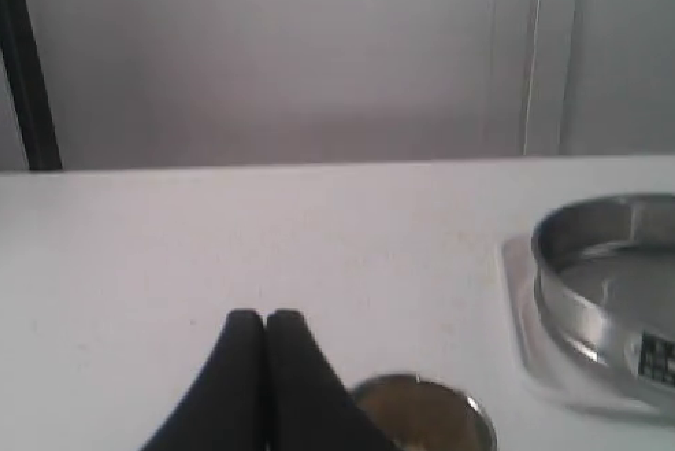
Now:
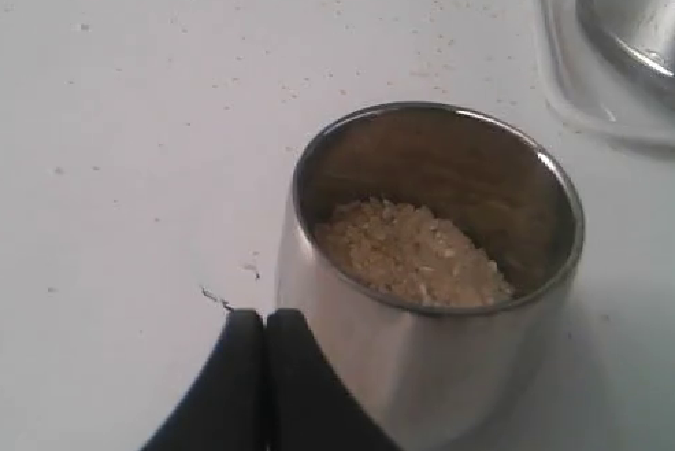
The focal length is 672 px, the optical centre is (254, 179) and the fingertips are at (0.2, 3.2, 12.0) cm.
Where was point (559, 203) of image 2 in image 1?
[484, 428]
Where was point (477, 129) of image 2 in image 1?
[434, 391]
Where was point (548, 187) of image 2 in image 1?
[475, 421]
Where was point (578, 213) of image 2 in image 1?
[492, 434]
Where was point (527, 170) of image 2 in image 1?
[468, 410]
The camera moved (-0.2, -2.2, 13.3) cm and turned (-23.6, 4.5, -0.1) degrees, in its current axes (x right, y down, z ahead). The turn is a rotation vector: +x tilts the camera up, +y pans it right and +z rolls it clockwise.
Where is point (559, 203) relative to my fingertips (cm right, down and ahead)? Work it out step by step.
Match in image 1: (484, 428)
Lens distortion: small
With the camera's turn undone = (484, 428) rotated by (23.6, -4.5, 0.1) degrees = (414, 139)
Parallax in x = 414 − 559 = -145 px
Pixels from centre = 414 − 254 = 160 px
Depth = (focal length × move right − pixels from centre × move ahead) ÷ parallax = (672 × (-0.2) − 160 × 13.3) ÷ (-145) = (-134.4 − 2128) ÷ (-145) = -2262.4 ÷ (-145) = 15.6 cm
Right of the camera = (x − centre x) × depth ÷ focal length = (559 − 254) × 15.6 ÷ 672 = 7.1 cm
Down from the camera = (y − centre y) × depth ÷ focal length = (203 − 179) × 15.6 ÷ 672 = 0.6 cm
From the fingertips = (right, down, depth) − fingertips = (7.1, 0.6, 15.6) − (0.2, 3.2, 12.0) = (6.9, -2.6, 3.6) cm
Between the fingers? no
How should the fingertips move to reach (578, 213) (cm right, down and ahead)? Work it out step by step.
Match in image 1: (492, 434)
Lens distortion: small
With the camera's turn undone = (492, 434) rotated by (23.6, -4.5, 0.1) degrees = (420, 144)
Parallax in x = 420 − 578 = -158 px
Pixels from centre = 420 − 254 = 166 px
Depth = (focal length × move right − pixels from centre × move ahead) ÷ parallax = (672 × (-0.2) − 166 × 13.3) ÷ (-158) = (-134.4 − 2207.8) ÷ (-158) = -2342.2 ÷ (-158) = 14.8 cm
Right of the camera = (x − centre x) × depth ÷ focal length = (578 − 254) × 14.8 ÷ 672 = 7.1 cm
Down from the camera = (y − centre y) × depth ÷ focal length = (213 − 179) × 14.8 ÷ 672 = 0.7 cm
From the fingertips = (right, down, depth) − fingertips = (7.1, 0.7, 14.8) − (0.2, 3.2, 12.0) = (6.9, -2.5, 2.8) cm
Between the fingers? no
